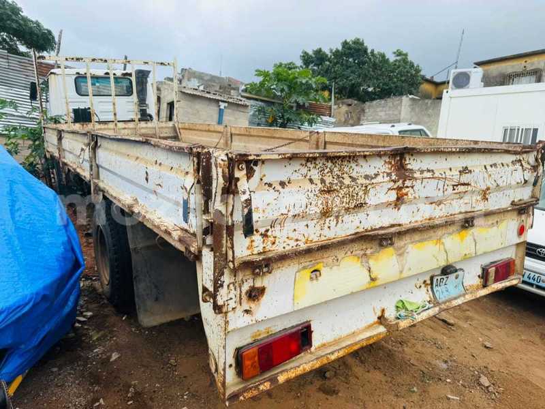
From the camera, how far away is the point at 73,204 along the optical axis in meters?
5.45

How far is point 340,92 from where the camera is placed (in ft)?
71.8

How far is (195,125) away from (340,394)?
13.8 feet

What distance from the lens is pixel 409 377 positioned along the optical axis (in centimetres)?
240

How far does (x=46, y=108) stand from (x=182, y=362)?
26.0 ft

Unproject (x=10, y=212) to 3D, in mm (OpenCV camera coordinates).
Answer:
(-1684, 50, 2293)

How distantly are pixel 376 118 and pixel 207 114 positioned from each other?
7.36m

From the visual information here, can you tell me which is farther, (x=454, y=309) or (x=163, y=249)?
(x=454, y=309)

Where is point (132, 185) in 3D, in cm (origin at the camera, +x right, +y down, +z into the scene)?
(-88, -12, 225)

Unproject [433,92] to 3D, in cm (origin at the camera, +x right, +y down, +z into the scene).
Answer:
(1052, -732, 2328)

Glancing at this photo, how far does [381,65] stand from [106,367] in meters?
22.3

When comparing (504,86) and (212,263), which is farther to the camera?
(504,86)

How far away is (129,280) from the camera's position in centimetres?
281

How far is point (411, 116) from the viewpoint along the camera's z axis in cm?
1395

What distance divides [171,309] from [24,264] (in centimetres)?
95

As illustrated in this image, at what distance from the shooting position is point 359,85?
70.1ft

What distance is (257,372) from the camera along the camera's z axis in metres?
1.48

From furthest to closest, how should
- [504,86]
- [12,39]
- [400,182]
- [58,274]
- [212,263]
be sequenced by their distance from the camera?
[12,39]
[504,86]
[58,274]
[400,182]
[212,263]

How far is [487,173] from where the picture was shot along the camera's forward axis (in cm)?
210

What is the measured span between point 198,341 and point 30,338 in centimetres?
111

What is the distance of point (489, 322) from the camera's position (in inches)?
126

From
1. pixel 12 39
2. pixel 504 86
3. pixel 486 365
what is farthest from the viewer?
pixel 12 39

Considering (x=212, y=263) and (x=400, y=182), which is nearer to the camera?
(x=212, y=263)
